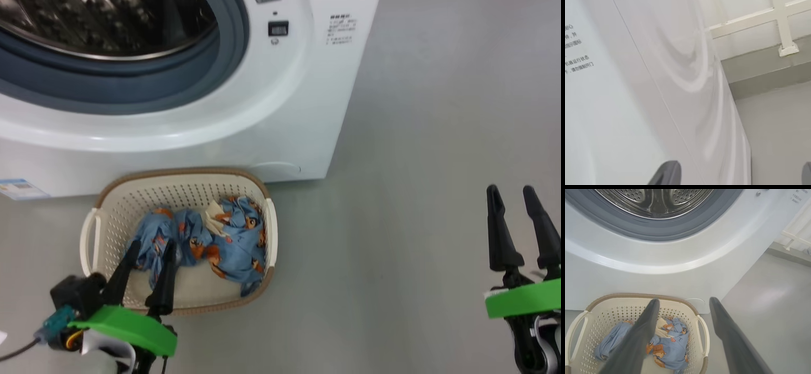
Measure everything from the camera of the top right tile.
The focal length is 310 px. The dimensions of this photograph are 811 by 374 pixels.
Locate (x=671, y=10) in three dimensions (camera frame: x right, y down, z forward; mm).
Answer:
(-23, -117, 483)

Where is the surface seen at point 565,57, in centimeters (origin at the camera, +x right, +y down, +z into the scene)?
(-10.6, -2.8, 29.4)

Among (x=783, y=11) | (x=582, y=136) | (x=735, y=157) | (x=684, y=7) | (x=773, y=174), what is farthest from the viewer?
(x=783, y=11)

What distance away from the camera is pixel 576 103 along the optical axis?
1.030 ft

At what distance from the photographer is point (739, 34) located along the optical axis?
127.6 cm

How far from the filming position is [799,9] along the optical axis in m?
1.139

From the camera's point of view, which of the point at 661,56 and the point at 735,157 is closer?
the point at 661,56

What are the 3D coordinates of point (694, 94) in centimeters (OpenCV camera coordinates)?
(0.9, 0.3, 47.8)

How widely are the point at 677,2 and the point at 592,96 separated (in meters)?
0.268

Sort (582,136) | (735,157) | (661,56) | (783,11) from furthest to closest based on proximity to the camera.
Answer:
(783,11) > (735,157) > (661,56) > (582,136)

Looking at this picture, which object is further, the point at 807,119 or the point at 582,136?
the point at 807,119

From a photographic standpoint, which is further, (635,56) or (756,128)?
(756,128)

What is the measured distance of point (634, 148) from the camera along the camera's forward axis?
328 mm

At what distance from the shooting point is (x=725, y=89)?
73.2cm

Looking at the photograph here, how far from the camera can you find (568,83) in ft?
0.999

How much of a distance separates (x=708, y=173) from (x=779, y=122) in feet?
1.832

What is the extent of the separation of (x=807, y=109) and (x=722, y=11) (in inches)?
20.64

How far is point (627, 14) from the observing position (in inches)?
13.19

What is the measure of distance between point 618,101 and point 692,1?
1.222ft

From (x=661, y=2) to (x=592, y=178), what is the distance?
0.244m

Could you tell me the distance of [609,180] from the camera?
35.4 cm

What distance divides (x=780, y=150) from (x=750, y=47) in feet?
1.919

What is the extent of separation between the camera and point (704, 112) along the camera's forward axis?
1.657 ft
